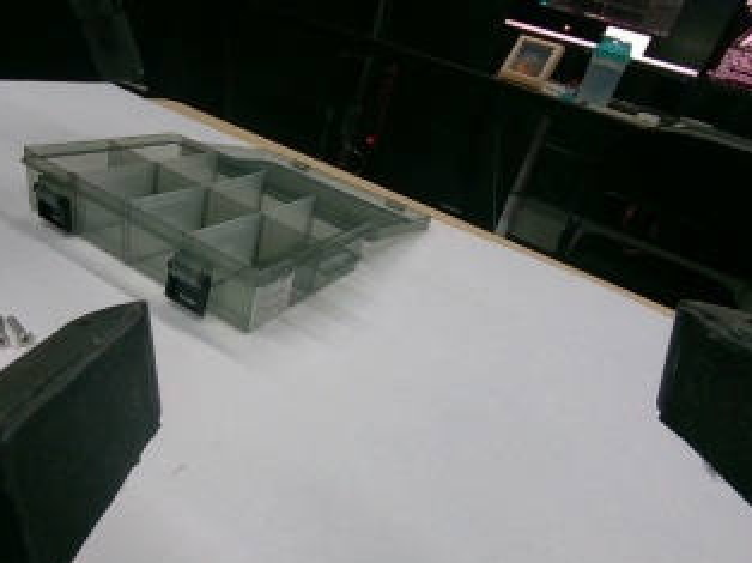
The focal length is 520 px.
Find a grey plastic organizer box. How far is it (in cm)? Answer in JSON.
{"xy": [238, 226], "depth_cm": 31.6}
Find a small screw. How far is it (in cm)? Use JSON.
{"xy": [22, 336], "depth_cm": 23.7}
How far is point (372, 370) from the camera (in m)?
0.285
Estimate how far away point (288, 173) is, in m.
0.421
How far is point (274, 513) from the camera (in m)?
0.193
